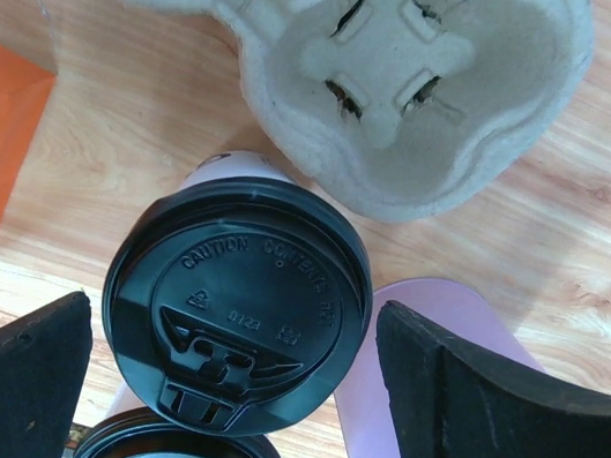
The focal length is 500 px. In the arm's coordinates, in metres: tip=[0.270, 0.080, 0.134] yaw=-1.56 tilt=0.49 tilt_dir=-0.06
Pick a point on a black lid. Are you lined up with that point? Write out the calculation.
Black lid: at (238, 298)
Spot straight below the gripper: (232, 303)
Error right in the image ≈ 0.001 m
Error up in the image ≈ 0.002 m
Image right, in the arm's axes = (cos(yaw), sin(yaw)) = (cos(-1.56), sin(-1.56)) = (0.011, -1.000)
Image up, in the arm's axes = (-sin(yaw), cos(yaw)) = (1.000, 0.011)
Move = error right · image right + error up · image up = 0.001 · (0.011, -1.000) + 0.002 · (1.000, 0.011) = (0.002, -0.001) m
New position = tip + move = (0.270, 0.080) + (0.002, -0.001) = (0.272, 0.079) m
Length of the move = √(0.002² + (-0.001)²) = 0.002 m
Lined up (within 0.02 m)? 0.002 < 0.02, so yes
